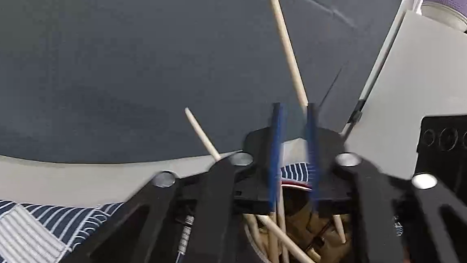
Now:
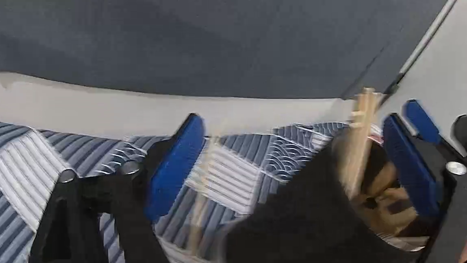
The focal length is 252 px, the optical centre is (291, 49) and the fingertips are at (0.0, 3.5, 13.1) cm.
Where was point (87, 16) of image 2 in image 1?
[41, 103]
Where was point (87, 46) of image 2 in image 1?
[47, 128]
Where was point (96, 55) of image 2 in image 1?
[56, 136]
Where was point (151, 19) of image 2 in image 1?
[93, 101]
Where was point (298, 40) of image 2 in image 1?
[235, 96]
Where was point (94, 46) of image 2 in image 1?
[53, 128]
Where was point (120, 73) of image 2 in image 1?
[80, 149]
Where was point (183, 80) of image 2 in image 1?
[135, 150]
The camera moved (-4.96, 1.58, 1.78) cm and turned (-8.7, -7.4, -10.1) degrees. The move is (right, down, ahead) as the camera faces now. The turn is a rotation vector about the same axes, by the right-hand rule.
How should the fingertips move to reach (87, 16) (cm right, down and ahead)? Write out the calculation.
In image 1: (41, 103)
Lens distortion: too large to triangulate
Depth by eye ≈ 17.2 cm
Right of the camera ≈ -18.6 cm
Down from the camera ≈ -3.0 cm
From the fingertips = (right, down, depth) − fingertips = (-18.6, -3.0, 17.2) − (0.0, 3.5, 13.1) = (-18.6, -6.5, 4.1) cm
If I closed now, would that point be between the fingertips? no
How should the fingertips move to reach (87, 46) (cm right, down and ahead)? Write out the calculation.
In image 1: (47, 128)
Lens distortion: too large to triangulate
Depth by eye ≈ 18.8 cm
Right of the camera ≈ -20.1 cm
Down from the camera ≈ -0.3 cm
From the fingertips = (right, down, depth) − fingertips = (-20.1, -0.3, 18.8) − (0.0, 3.5, 13.1) = (-20.1, -3.8, 5.7) cm
If I closed now, would that point be between the fingertips? no
